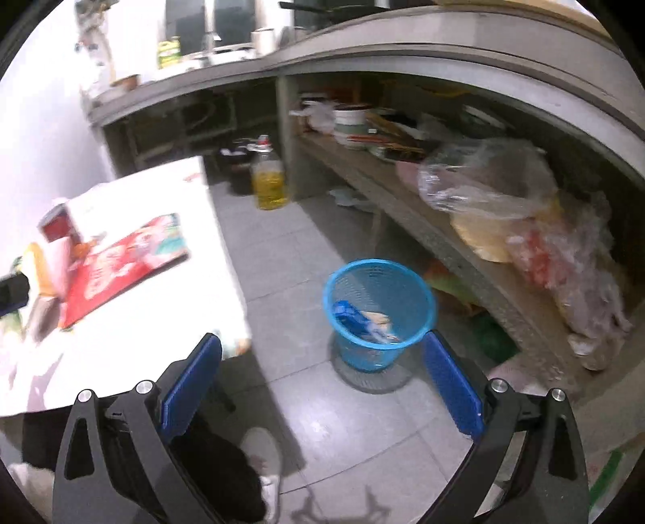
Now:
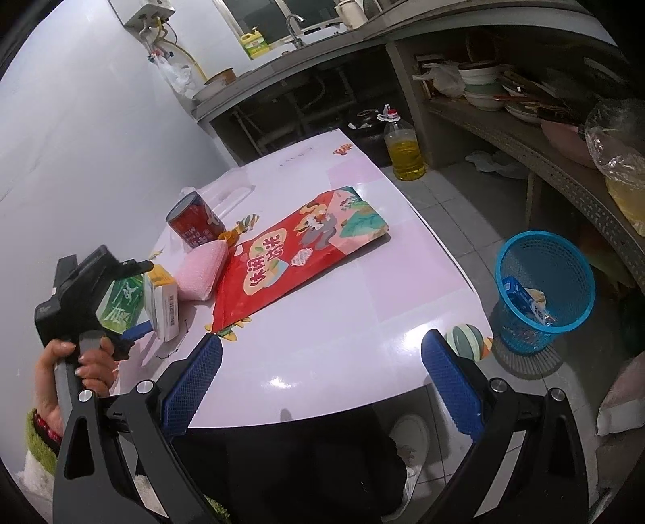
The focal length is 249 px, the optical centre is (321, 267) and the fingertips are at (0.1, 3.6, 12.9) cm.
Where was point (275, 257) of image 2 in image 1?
[111, 268]
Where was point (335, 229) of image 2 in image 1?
[151, 247]
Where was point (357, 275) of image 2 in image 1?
[158, 286]
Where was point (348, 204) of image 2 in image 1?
[166, 228]
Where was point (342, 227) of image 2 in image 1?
[156, 247]
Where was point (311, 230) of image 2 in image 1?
[137, 248]
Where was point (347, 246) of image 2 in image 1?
[154, 262]
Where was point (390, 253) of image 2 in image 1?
[184, 271]
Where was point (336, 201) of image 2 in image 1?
[160, 225]
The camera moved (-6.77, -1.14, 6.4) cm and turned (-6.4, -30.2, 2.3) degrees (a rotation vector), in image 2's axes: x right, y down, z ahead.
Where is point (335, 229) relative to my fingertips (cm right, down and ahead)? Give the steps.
Match in image 1: (151, 247)
Lens distortion: too large to triangulate
Depth by eye: about 24.5 cm
Right of the camera: about 1.4 cm
Down from the camera: about -3.9 cm
From the fingertips = (right, down, depth) - fingertips = (1.4, -3.9, 24.5) - (0.1, 3.6, 12.9) = (1.3, -7.5, 11.6) cm
If I closed now, would that point be between the fingertips? no
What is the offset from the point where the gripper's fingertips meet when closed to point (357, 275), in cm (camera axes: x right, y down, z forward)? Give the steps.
Match in image 1: (158, 286)
Lens distortion: too large to triangulate
Depth by eye: about 21.3 cm
Right of the camera = (x - centre x) * depth / focal length = (357 - 321) * 21.3 / 249 = 3.1 cm
Down from the camera = (y - centre y) * depth / focal length = (275 - 267) * 21.3 / 249 = 0.7 cm
From the fingertips = (right, down, depth) - fingertips = (3.1, 0.7, 21.3) - (0.1, 3.6, 12.9) = (3.0, -2.9, 8.4) cm
If I closed now, would that point be between the fingertips? no
